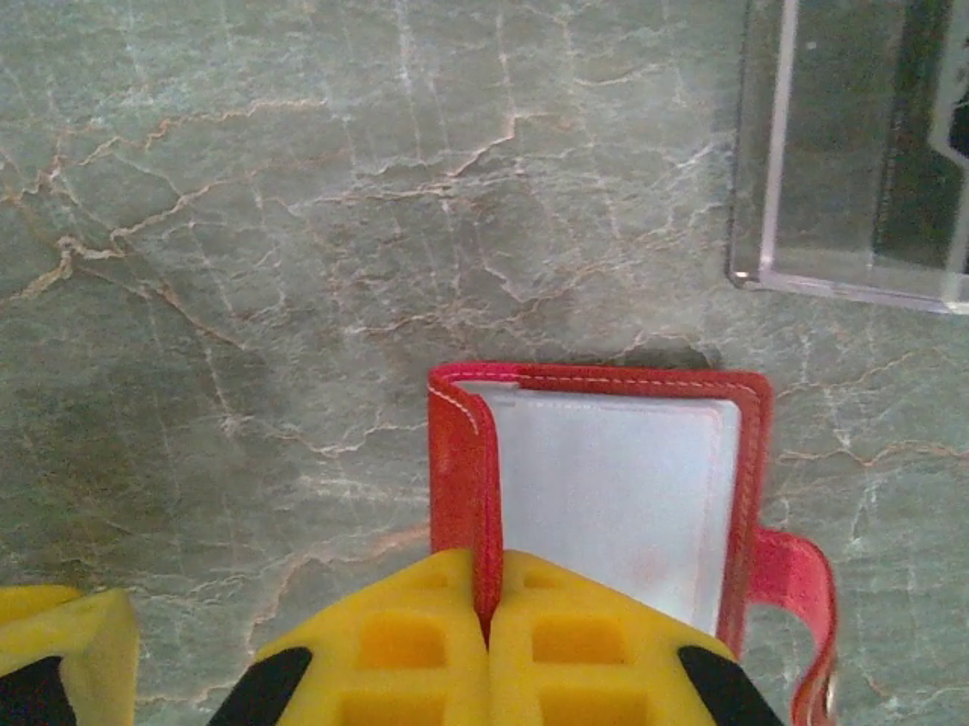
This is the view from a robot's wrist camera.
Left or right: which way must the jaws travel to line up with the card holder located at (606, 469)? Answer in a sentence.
From the hand's current position, the card holder located at (606, 469) is to the right.

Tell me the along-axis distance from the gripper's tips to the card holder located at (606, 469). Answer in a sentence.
The forward distance from the fingertips along the tool axis to the card holder located at (606, 469) is 4.9cm.

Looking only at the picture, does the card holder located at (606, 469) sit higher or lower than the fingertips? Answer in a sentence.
In the picture, the card holder located at (606, 469) appears higher than the fingertips.

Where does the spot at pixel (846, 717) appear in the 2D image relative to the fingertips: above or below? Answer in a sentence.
In the 2D image, the spot at pixel (846, 717) is below the fingertips.

